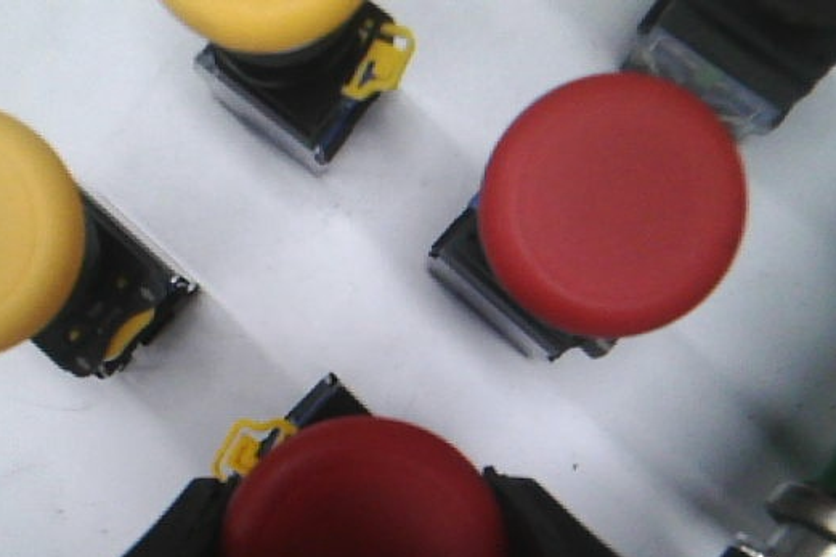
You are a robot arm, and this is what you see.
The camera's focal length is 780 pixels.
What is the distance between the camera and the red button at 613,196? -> About 11 cm.
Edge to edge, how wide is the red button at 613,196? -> It measures about 4 cm.
